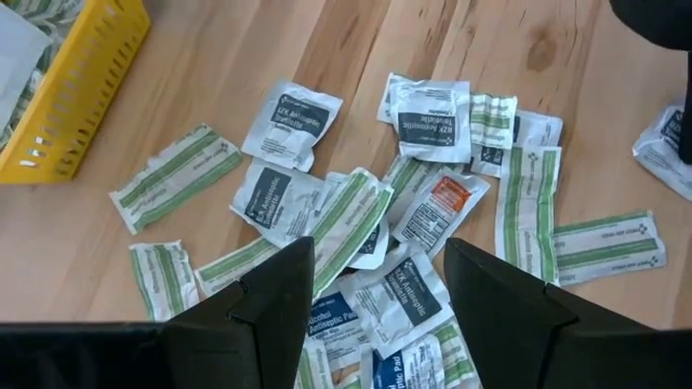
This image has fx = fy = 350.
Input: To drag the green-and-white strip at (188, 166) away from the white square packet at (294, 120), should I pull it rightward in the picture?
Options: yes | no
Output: no
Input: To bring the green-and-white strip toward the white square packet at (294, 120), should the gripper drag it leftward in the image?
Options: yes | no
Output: no
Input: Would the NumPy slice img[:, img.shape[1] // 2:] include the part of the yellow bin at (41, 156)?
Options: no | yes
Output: no
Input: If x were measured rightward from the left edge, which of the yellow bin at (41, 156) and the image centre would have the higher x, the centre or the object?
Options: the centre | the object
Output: the centre
